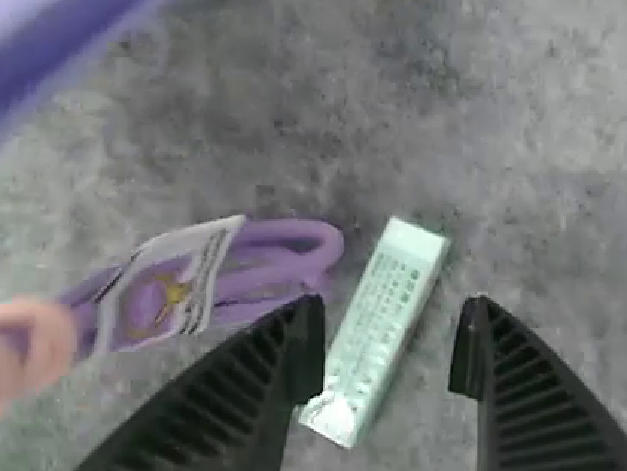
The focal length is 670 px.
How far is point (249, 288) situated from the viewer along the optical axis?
19.4cm

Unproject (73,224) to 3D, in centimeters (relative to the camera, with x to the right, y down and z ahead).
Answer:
(-7.4, -0.4, 21.9)

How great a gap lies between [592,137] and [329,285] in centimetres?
8.3

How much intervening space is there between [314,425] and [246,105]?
95 millimetres

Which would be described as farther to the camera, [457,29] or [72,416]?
[72,416]

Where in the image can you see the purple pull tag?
(183, 283)

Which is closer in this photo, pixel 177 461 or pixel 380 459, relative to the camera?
pixel 177 461

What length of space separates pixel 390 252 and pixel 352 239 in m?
0.021

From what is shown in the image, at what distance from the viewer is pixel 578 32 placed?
0.176 meters

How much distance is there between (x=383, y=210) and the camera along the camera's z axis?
0.189 m

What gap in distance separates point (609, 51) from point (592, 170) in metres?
0.033

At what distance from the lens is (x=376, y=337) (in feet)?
0.563

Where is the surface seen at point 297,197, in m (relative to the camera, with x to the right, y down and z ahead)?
(-0.005, -0.011, 0.197)

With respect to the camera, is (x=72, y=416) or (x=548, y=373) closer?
(x=548, y=373)

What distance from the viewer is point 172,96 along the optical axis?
212 millimetres

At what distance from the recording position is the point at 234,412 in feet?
0.329

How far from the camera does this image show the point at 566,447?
90 mm

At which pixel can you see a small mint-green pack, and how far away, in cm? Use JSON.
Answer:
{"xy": [379, 328], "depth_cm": 17.2}

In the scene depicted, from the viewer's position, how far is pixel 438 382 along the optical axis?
18.1 centimetres
